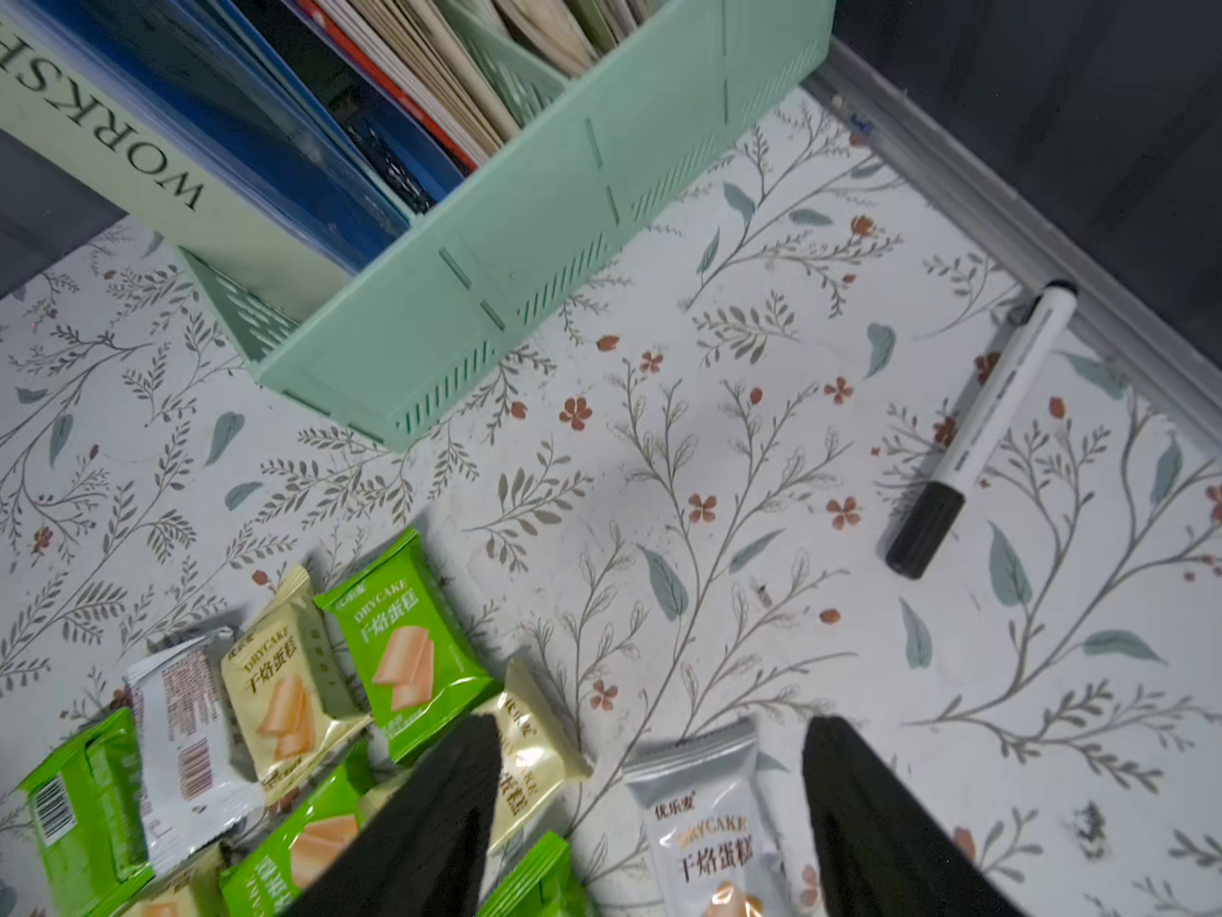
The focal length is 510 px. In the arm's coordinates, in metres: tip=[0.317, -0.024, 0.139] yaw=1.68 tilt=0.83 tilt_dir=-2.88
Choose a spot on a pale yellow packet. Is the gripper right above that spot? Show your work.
Pale yellow packet: at (299, 714)
Spot straight below the gripper: (710, 691)
Offset right in the image ≈ -0.182 m
Offset up in the image ≈ -0.012 m
Image right, in the arm's axes = (cos(yaw), sin(yaw)) = (cos(1.68), sin(1.68)) = (-0.109, 0.994)
Image up, in the arm's axes = (-sin(yaw), cos(yaw)) = (-0.994, -0.109)
Move = offset right · image right + offset up · image up = -0.182 · (-0.109, 0.994) + (-0.012) · (-0.994, -0.109) = (0.032, -0.180) m
Target = tip + move = (0.317, -0.024) + (0.032, -0.180) = (0.349, -0.204) m
Distance to move = √(0.032² + (-0.180)²) = 0.183 m
Lined up (within 0.02 m)? 0.183 ≥ 0.02, so no
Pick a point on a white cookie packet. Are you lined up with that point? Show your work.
White cookie packet: at (711, 835)
Spot straight below the gripper: (710, 691)
Offset right in the image ≈ 0.000 m
Offset up in the image ≈ -0.049 m
Image right, in the arm's axes = (cos(yaw), sin(yaw)) = (cos(1.68), sin(1.68)) = (-0.109, 0.994)
Image up, in the arm's axes = (-sin(yaw), cos(yaw)) = (-0.994, -0.109)
Move = offset right · image right + offset up · image up = 0.000 · (-0.109, 0.994) + (-0.049) · (-0.994, -0.109) = (0.049, 0.005) m
Target = tip + move = (0.317, -0.024) + (0.049, 0.005) = (0.366, -0.019) m
Distance to move = √(0.049² + 0.005²) = 0.049 m
Lined up (within 0.02 m)? 0.049 ≥ 0.02, so no
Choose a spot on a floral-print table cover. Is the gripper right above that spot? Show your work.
Floral-print table cover: at (1129, 689)
Spot straight below the gripper: (710, 691)
Offset right in the image ≈ 0.159 m
Offset up in the image ≈ 0.004 m
Image right, in the arm's axes = (cos(yaw), sin(yaw)) = (cos(1.68), sin(1.68)) = (-0.109, 0.994)
Image up, in the arm's axes = (-sin(yaw), cos(yaw)) = (-0.994, -0.109)
Move = offset right · image right + offset up · image up = 0.159 · (-0.109, 0.994) + 0.004 · (-0.994, -0.109) = (-0.021, 0.158) m
Target = tip + move = (0.317, -0.024) + (-0.021, 0.158) = (0.296, 0.134) m
Distance to move = √((-0.021)² + 0.158²) = 0.159 m
Lined up (within 0.02 m)? 0.159 ≥ 0.02, so no
